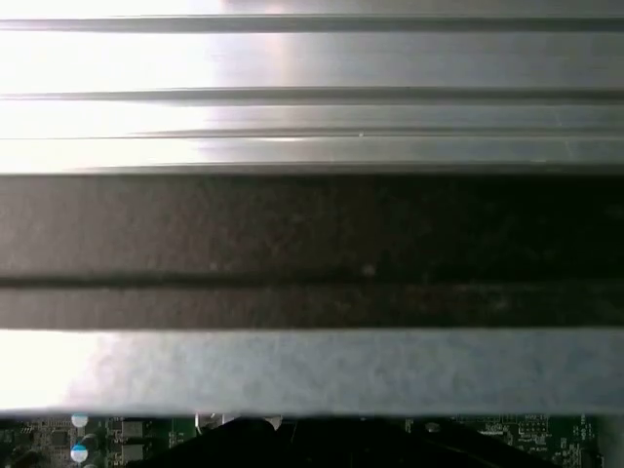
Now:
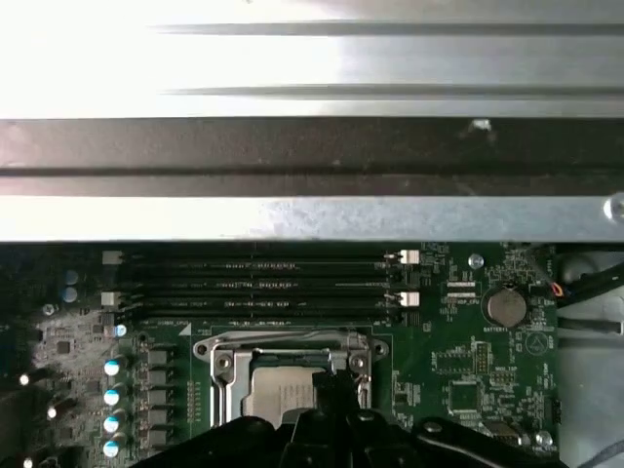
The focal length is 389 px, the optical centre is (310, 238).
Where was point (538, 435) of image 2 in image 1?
out of view
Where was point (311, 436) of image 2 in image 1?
on the gripper
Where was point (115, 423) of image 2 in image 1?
out of view
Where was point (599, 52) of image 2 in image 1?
out of view
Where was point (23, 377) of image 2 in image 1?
out of view
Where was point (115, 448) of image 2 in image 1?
out of view
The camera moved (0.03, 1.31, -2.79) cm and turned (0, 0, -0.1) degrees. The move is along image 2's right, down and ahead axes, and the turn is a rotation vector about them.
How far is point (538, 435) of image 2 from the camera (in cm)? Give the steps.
Same point in image 1: out of view, so can't triangulate
Estimated depth ~ 20.3 cm
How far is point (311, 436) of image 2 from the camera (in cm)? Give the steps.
Same point in image 1: it moves with the camera, so can't triangulate
Estimated depth ~ 10.0 cm
